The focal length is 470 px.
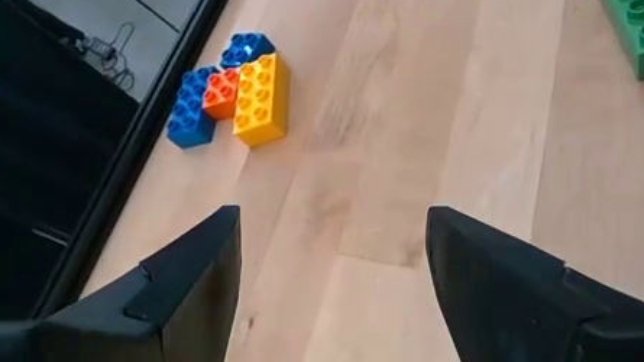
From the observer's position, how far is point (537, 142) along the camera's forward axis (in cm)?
23.1

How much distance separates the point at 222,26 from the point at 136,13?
2.592 m

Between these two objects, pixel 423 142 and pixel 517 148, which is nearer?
pixel 517 148

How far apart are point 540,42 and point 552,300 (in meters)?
0.227

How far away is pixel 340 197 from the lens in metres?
0.274

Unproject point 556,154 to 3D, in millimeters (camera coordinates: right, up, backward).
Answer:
(108, 13, -224)

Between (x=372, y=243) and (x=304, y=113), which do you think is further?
(x=304, y=113)

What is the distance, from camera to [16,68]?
1.235m

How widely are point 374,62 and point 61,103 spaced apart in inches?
52.53

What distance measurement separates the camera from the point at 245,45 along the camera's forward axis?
0.362m

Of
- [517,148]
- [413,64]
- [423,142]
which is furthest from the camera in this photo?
[413,64]

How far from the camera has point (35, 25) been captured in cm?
129.1

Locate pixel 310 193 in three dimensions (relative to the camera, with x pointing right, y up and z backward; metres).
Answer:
(-0.008, -0.007, -0.286)

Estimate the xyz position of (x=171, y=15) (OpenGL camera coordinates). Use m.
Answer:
(-0.806, 0.886, -2.408)

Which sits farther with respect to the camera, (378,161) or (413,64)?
(413,64)

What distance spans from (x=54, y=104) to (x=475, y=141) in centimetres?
140.7

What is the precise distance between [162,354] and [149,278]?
1.3 centimetres

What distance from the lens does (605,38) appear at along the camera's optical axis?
0.239 m

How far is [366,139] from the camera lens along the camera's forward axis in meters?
0.283

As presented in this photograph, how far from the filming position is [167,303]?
6.4 centimetres

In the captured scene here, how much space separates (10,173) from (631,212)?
1357 millimetres

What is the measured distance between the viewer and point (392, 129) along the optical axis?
278mm

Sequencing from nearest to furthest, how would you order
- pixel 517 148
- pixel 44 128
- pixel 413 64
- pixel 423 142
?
pixel 517 148 < pixel 423 142 < pixel 413 64 < pixel 44 128
